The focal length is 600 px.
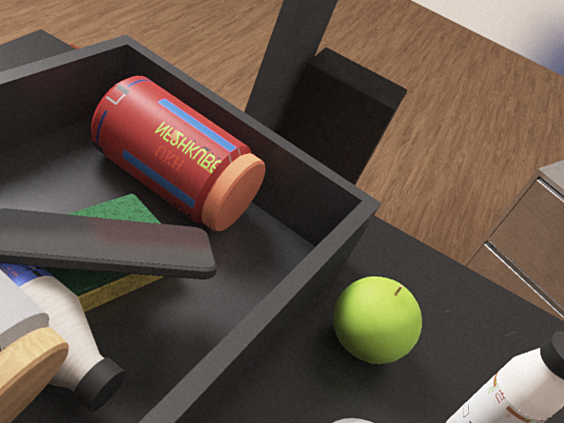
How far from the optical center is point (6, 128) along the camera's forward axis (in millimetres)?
501

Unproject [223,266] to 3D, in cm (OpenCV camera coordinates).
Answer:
(-5.0, 4.7, 50.6)

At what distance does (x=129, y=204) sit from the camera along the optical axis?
1.572ft

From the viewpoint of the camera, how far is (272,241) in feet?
1.804

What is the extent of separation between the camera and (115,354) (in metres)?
0.409

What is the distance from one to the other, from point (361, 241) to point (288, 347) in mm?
168

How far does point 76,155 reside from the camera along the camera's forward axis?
54.6 centimetres

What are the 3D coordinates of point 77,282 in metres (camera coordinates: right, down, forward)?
(-0.141, 0.049, 0.405)

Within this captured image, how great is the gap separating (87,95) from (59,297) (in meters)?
0.278

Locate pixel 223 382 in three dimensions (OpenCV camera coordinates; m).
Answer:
(-0.037, 0.107, 0.370)

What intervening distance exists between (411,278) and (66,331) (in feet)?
1.144

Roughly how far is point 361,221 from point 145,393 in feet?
0.715

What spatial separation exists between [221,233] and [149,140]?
104mm

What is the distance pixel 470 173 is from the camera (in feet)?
8.866

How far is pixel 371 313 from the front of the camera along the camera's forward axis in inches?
17.67

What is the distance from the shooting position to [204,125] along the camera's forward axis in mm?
507

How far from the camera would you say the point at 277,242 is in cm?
55.1
